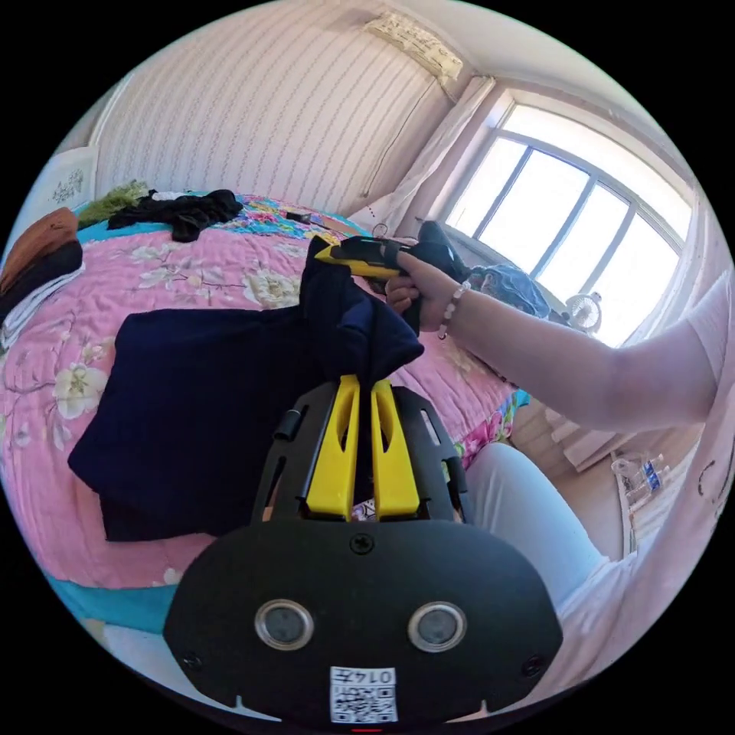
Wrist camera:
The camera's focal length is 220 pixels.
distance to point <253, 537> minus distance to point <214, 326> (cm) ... -24.2
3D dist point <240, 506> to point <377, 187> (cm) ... 256.5
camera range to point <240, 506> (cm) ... 15.9
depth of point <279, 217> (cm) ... 93.3
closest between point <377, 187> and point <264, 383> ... point <264, 383>
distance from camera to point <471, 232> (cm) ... 169.3
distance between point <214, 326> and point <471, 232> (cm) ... 229.4
